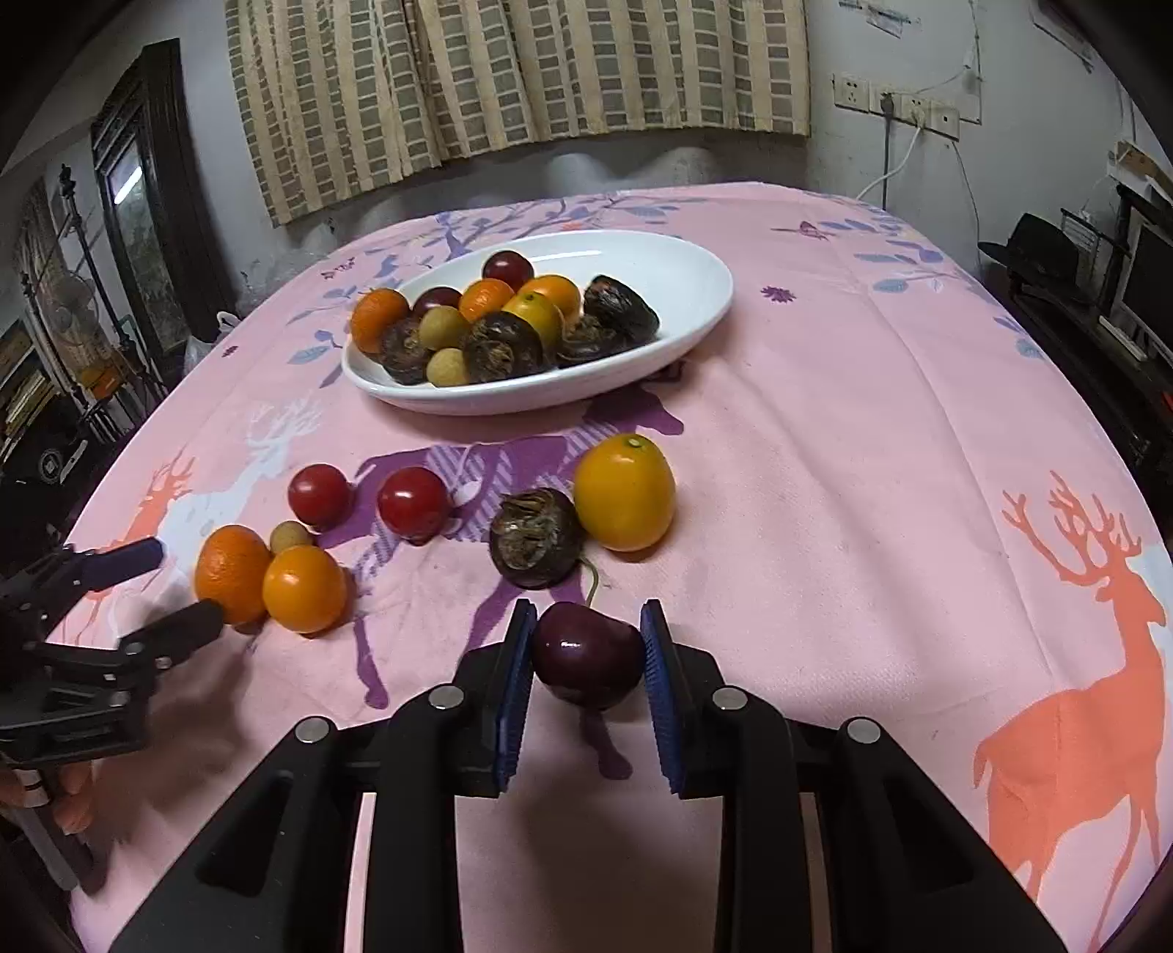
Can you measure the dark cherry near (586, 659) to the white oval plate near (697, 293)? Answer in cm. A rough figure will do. approximately 25 centimeters
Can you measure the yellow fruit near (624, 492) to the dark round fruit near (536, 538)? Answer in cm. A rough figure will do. approximately 3 centimeters
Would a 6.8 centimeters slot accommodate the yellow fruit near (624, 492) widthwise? yep
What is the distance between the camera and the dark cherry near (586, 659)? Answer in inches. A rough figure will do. approximately 4 inches
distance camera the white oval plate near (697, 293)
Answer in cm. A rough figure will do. approximately 27 centimeters
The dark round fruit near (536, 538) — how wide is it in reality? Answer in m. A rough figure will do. approximately 0.03 meters
